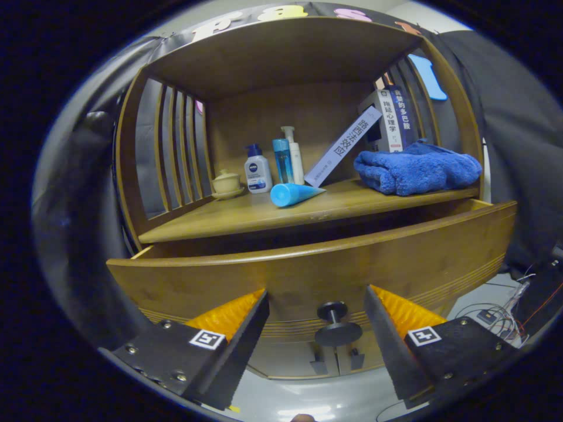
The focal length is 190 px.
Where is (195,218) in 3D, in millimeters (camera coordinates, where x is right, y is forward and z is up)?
(-146, 302, -12)

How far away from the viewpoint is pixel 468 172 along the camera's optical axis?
15.8 cm

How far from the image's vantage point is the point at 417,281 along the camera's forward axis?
0.437 feet

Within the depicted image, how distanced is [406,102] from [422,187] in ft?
0.954

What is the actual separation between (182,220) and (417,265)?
34.9cm

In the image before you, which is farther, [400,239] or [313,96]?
[313,96]

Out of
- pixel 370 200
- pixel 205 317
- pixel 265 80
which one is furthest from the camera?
pixel 265 80

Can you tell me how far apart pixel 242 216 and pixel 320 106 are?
0.447 m

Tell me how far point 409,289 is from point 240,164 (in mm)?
527

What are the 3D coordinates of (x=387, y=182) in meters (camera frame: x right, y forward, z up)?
(0.129, 0.210, 0.042)

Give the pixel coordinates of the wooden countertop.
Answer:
(243, 213)

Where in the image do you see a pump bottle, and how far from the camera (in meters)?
(294, 154), 0.464 meters

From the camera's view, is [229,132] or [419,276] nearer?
[419,276]

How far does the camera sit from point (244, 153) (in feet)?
1.740

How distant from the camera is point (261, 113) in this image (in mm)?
495

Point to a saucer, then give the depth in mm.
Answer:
(229,196), 468 mm

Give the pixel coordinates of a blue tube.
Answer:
(292,194)

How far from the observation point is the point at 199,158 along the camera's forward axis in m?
0.524

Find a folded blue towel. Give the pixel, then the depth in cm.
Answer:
(417, 169), 18.7 cm

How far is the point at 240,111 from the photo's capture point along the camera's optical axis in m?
0.498

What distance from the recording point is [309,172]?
1.264 feet

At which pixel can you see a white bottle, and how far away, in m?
(258, 170), 0.452 m

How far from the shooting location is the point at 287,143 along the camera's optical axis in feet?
1.443
